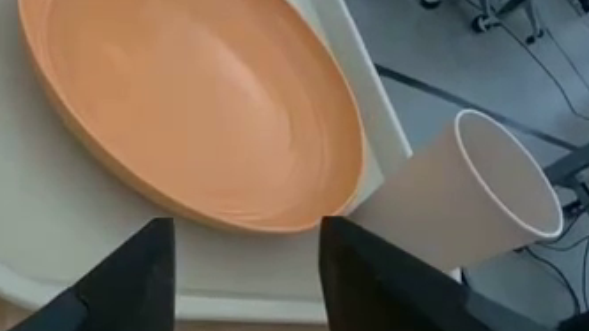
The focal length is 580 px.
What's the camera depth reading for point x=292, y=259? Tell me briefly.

The distance between the lens and point x=292, y=259 is 330 millimeters.

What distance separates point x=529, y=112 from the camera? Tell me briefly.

The camera depth at point x=529, y=112 is 3323 millimeters.

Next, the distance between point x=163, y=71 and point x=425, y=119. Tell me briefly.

The 3D distance between point x=163, y=71 and point x=425, y=119 comes to 2192 millimeters.

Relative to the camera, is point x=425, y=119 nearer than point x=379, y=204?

No

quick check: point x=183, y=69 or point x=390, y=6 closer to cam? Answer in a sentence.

Comparing point x=183, y=69 and point x=390, y=6, the smaller distance from the camera belongs to point x=183, y=69.

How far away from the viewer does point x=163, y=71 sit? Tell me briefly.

The camera depth at point x=163, y=71 is 339 millimeters.

